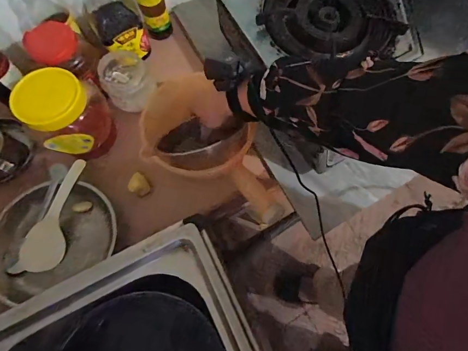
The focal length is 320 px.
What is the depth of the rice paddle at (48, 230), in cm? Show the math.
Endpoints: (85, 162), (29, 273)
Physical size: about 20.4 cm
Size in the image = sqrt((85 - 29)^2 + (273 - 162)^2) = 124 px
Distance = focal length * physical size / size in the image = 320 * 20.4 / 124 = 52.6 cm
